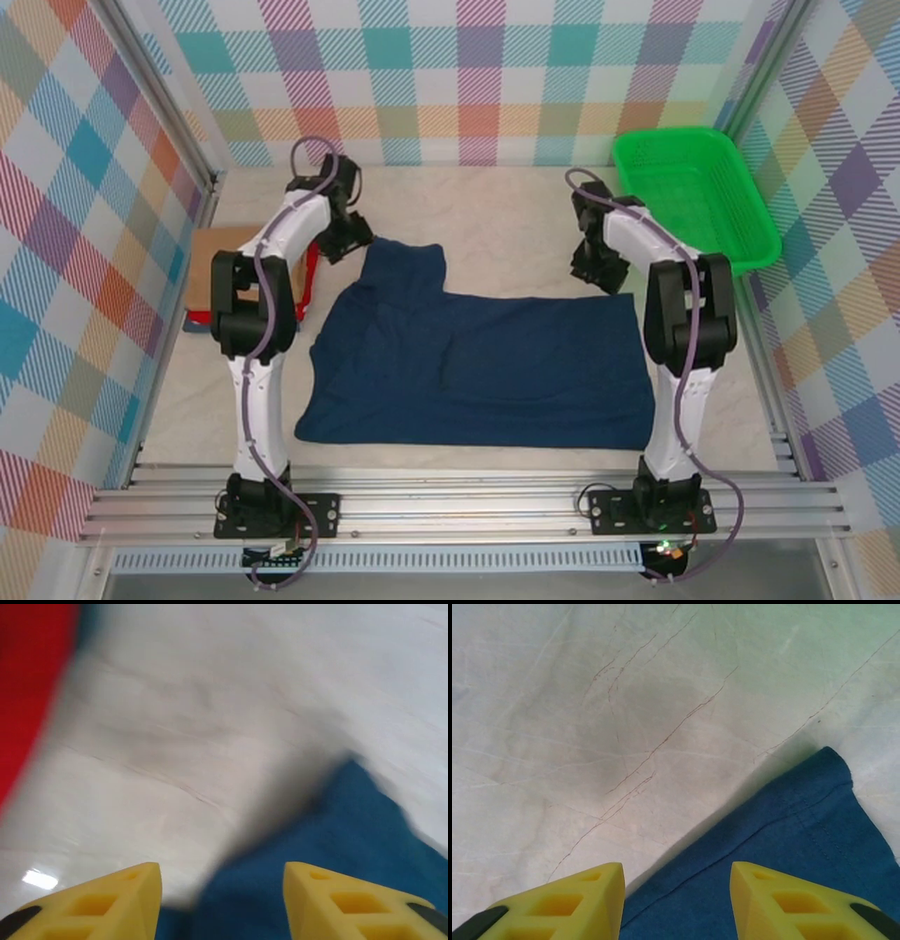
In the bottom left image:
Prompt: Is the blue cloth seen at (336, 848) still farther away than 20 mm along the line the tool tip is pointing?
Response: yes

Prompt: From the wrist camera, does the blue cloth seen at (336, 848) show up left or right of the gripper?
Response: right

